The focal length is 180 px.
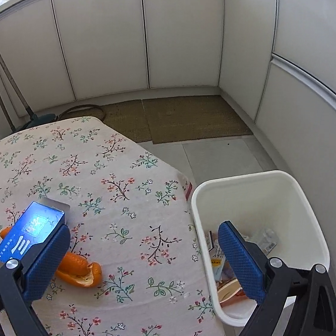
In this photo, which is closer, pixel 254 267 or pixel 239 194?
pixel 254 267

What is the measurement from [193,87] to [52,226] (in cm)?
99.8

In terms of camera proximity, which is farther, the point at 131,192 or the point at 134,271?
the point at 131,192

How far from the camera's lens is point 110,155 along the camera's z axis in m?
0.339

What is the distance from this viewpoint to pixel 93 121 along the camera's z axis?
0.401 m

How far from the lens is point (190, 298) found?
6.89 inches

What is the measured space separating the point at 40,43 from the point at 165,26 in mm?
594

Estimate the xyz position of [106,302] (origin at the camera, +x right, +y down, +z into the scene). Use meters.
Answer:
(-0.067, 0.160, 0.167)

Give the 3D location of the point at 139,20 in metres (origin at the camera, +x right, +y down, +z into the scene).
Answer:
(-0.102, -0.672, 0.631)

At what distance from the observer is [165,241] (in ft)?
0.740

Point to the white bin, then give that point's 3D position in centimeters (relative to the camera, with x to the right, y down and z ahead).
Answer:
(264, 182), at (18.2, 2.6, 31.1)

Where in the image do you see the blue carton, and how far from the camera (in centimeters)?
(31, 233), 16.2 centimeters

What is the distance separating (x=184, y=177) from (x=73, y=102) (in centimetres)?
84.4

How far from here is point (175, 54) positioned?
79.7 cm

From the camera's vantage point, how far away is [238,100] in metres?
0.813

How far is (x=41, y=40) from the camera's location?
551 mm

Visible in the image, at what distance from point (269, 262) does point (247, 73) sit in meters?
0.825

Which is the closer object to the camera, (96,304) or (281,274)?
(281,274)

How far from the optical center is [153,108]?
3.056 ft
